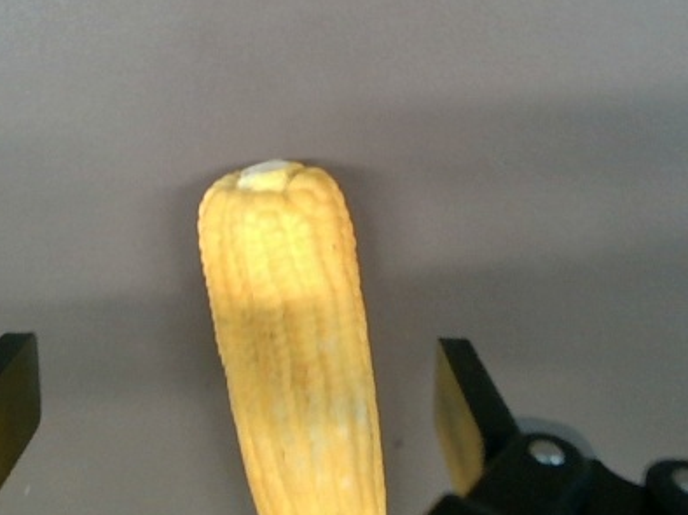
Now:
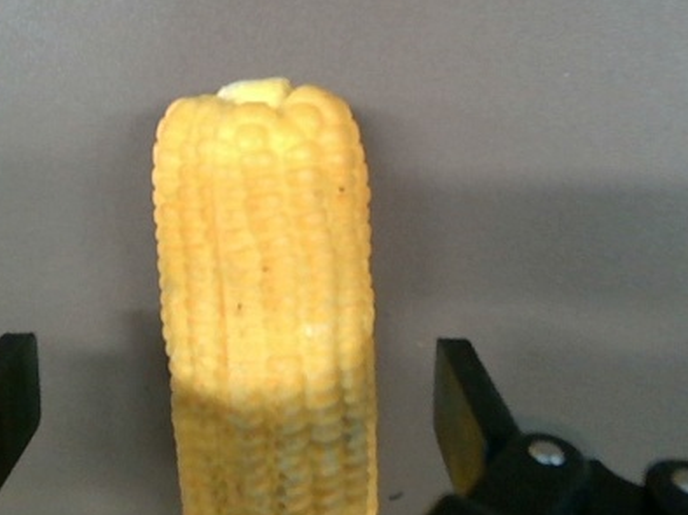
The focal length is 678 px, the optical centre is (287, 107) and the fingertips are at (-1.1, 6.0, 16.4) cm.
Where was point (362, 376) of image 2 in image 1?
[361, 369]
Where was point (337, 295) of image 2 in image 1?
[338, 319]
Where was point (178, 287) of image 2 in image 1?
[226, 321]
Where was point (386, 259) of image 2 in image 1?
[374, 280]
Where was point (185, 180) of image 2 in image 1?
[225, 250]
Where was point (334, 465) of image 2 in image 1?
[346, 430]
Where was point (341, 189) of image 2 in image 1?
[334, 246]
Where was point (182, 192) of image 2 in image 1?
[223, 259]
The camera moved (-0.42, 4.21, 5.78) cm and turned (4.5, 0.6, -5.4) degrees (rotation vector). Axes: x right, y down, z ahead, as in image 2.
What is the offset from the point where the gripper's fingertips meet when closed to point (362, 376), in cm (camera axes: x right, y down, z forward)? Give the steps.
Match in image 1: (361, 369)
Lens distortion: small
Corrected for the turn = (361, 369) rotated by (-4.5, -0.6, 5.4) degrees = (328, 438)
Parallax in y = 438 − 376 = 62 px
Pixels from centre = 438 − 107 = 331 px
Depth = (focal length × move down − pixels from centre × move ahead) ÷ parallax = (678 × 4.21 − 331 × 5.78) ÷ 62 = (2854.38 − 1913.18) ÷ 62 = 941.2 ÷ 62 = 15.2 cm
Right of the camera = (x − centre x) × depth ÷ focal length = (362 − 287) × 15.2 ÷ 678 = 1.7 cm
Down from the camera = (y − centre y) × depth ÷ focal length = (376 − 107) × 15.2 ÷ 678 = 6.0 cm
Offset = (right, down, depth) − fingertips = (1.7, 6.0, 15.2) − (-1.1, 6.0, 16.4) = (2.8, 0.0, -1.2) cm
Would the fingertips close on that exact spot? maybe
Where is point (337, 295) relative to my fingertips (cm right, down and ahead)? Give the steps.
Match in image 1: (338, 319)
Lens distortion: small
Corrected for the turn = (338, 319) rotated by (-4.5, -0.6, 5.4) degrees = (309, 383)
Parallax in y = 383 − 295 = 88 px
Pixels from centre = 383 − 107 = 276 px
Depth = (focal length × move down − pixels from centre × move ahead) ÷ parallax = (678 × 4.21 − 276 × 5.78) ÷ 88 = (2854.38 − 1595.28) ÷ 88 = 1259.1 ÷ 88 = 14.3 cm
Right of the camera = (x − centre x) × depth ÷ focal length = (337 − 287) × 14.3 ÷ 678 = 1.1 cm
Down from the camera = (y − centre y) × depth ÷ focal length = (295 − 107) × 14.3 ÷ 678 = 4.0 cm
Offset = (right, down, depth) − fingertips = (1.1, 4.0, 14.3) − (-1.1, 6.0, 16.4) = (2.2, -2.0, -2.1) cm
Would the fingertips close on that exact spot? no
